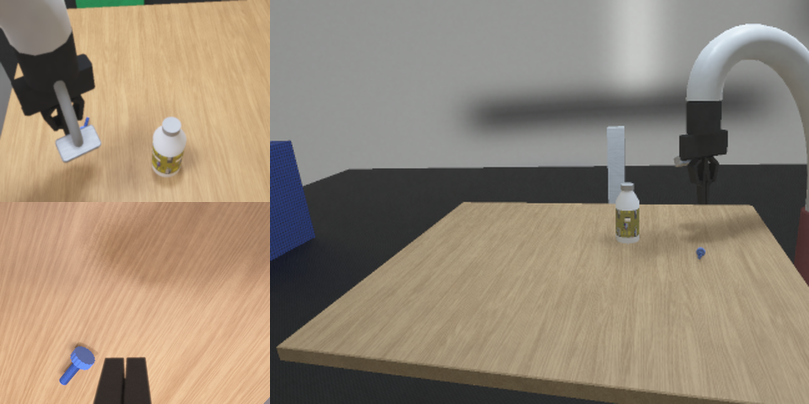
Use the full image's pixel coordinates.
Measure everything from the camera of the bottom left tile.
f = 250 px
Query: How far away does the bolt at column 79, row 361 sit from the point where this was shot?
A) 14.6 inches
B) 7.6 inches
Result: B) 7.6 inches
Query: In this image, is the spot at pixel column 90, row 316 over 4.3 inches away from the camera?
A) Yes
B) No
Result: A) Yes
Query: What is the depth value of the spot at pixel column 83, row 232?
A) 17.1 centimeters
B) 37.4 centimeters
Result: A) 17.1 centimeters
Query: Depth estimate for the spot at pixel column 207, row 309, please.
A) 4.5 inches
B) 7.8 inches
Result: B) 7.8 inches
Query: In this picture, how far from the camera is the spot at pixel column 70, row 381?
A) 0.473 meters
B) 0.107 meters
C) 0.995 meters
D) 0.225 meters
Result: D) 0.225 meters
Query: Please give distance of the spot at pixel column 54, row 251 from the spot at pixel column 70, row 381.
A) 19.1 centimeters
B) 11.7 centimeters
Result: B) 11.7 centimeters
